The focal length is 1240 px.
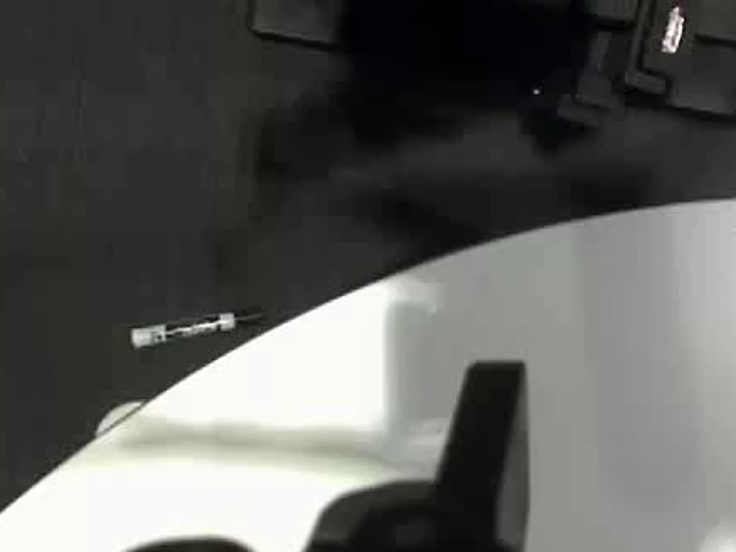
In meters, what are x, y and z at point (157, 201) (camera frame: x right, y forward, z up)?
(-0.215, 1.381, 0.080)

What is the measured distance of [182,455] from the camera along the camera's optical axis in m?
0.528

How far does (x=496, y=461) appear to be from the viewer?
0.129m

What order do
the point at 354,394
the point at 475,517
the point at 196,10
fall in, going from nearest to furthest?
the point at 475,517 → the point at 354,394 → the point at 196,10

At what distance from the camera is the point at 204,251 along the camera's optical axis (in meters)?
1.386

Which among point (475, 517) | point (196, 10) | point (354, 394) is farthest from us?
point (196, 10)

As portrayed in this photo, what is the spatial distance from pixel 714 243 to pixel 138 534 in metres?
0.270

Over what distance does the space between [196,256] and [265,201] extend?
9.3 centimetres

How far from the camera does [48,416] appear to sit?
138.5 centimetres

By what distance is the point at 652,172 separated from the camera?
139.7cm

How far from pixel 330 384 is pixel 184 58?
2.962 ft

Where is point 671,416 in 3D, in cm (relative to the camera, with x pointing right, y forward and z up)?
(13.2, 53.0, -6.2)

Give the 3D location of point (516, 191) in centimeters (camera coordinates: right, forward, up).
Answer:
(16.7, 139.5, 9.6)

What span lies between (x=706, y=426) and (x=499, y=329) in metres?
0.102

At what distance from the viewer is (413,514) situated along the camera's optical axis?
11.9 centimetres

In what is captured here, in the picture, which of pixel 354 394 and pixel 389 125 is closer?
pixel 354 394

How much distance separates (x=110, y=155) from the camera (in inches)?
54.18

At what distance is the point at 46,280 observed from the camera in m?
1.380

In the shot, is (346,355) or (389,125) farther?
(389,125)

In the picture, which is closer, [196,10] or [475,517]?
[475,517]

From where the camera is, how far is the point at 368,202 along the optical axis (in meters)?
1.391

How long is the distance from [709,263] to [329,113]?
2.909ft

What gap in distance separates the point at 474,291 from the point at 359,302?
0.159ft
